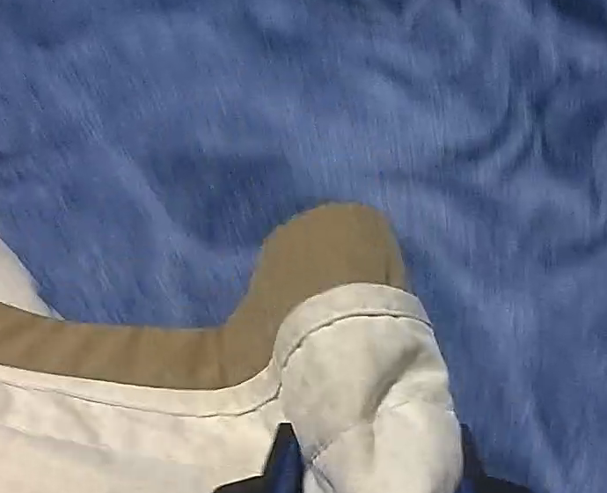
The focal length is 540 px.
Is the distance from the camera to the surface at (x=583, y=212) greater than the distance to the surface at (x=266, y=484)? Yes
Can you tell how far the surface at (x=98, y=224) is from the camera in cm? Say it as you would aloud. Thirty-one centimetres
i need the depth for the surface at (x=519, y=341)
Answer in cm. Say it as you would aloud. Twenty-one centimetres
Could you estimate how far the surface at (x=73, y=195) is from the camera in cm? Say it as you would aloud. Thirty-three centimetres
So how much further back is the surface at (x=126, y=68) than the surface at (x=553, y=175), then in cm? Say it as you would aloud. Ten centimetres
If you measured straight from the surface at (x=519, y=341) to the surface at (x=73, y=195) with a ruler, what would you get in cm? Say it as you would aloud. Twenty-eight centimetres
